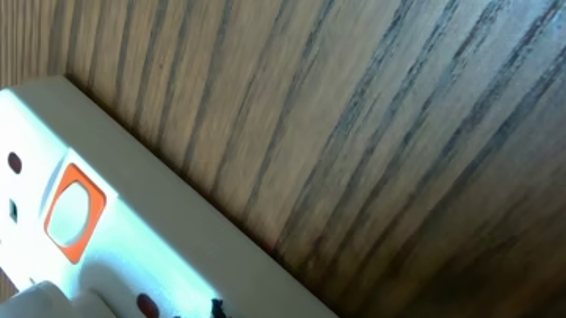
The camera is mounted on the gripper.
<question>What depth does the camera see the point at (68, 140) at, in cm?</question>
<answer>approx. 12.2 centimetres</answer>
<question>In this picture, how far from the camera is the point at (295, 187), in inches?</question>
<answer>approx. 4.2 inches</answer>
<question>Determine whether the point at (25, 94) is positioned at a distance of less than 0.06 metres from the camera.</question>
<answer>no</answer>
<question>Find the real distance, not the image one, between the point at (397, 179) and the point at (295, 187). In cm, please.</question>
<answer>approx. 2.2 centimetres</answer>
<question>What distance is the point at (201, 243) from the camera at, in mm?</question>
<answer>approx. 111 millimetres</answer>
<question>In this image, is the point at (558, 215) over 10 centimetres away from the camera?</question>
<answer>no</answer>
